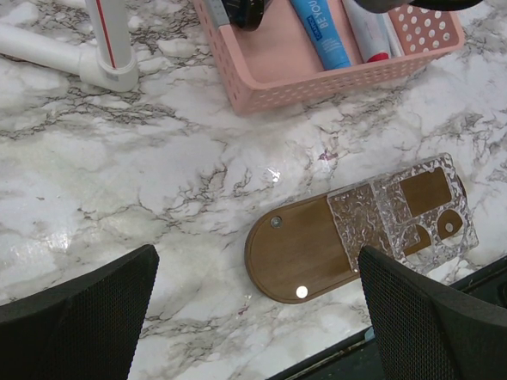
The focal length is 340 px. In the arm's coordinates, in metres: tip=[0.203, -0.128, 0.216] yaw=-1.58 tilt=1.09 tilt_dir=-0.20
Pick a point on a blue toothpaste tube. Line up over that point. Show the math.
Blue toothpaste tube: at (314, 15)
Going straight down, the gripper lands at: (198, 264)
Offset right in the image ≈ 0.123 m
Offset up in the image ≈ 0.296 m
Image right, in the arm's axes = (cos(yaw), sin(yaw)) = (cos(-1.58), sin(-1.58)) = (-0.009, -1.000)
Image up, in the arm's axes = (-sin(yaw), cos(yaw)) = (1.000, -0.009)
Move = offset right × image right + offset up × image up = 0.123 × (-0.009, -1.000) + 0.296 × (1.000, -0.009) = (0.295, -0.126) m
Target = tip + move = (0.203, -0.128) + (0.295, -0.126) = (0.498, -0.254) m
Length of the move = √(0.295² + (-0.126)²) = 0.321 m
Lined up before moving (within 0.02 m)? 0.321 ≥ 0.02, so no
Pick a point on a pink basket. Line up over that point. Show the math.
Pink basket: at (271, 68)
Going straight down, the gripper lands at: (198, 264)
Offset right in the image ≈ 0.075 m
Offset up in the image ≈ 0.229 m
Image right, in the arm's axes = (cos(yaw), sin(yaw)) = (cos(-1.58), sin(-1.58)) = (-0.009, -1.000)
Image up, in the arm's axes = (-sin(yaw), cos(yaw)) = (1.000, -0.009)
Move = offset right × image right + offset up × image up = 0.075 × (-0.009, -1.000) + 0.229 × (1.000, -0.009) = (0.228, -0.077) m
Target = tip + move = (0.203, -0.128) + (0.228, -0.077) = (0.431, -0.205) m
Length of the move = √(0.228² + (-0.077)²) = 0.241 m
Lined up before moving (within 0.02 m)? 0.241 ≥ 0.02, so no
